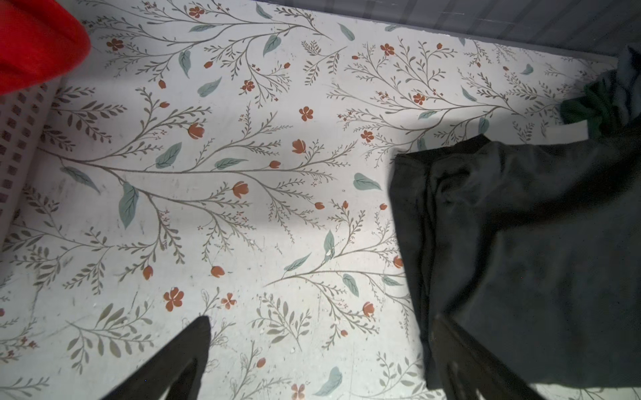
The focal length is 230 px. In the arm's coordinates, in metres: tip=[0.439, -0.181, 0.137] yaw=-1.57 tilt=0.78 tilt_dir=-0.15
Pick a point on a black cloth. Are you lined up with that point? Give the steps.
Black cloth: at (517, 222)
Going straight down, the gripper lands at: (299, 299)
Error right in the image ~ 0.234 m
Error up in the image ~ 0.070 m
Image right, in the arm's axes = (cos(yaw), sin(yaw)) = (cos(-1.57), sin(-1.57)) = (0.001, -1.000)
Image up, in the arm's axes = (-sin(yaw), cos(yaw)) = (1.000, 0.001)
Move = error right * image right + error up * image up = 0.234 * (0.001, -1.000) + 0.070 * (1.000, 0.001) = (0.070, -0.234) m
Goal = tip + move = (0.439, -0.181) + (0.070, -0.234) = (0.509, -0.415) m
Distance to move = sqrt(0.070**2 + (-0.234)**2) = 0.244 m
Lined up (within 0.02 m)? 0.244 >= 0.02, so no
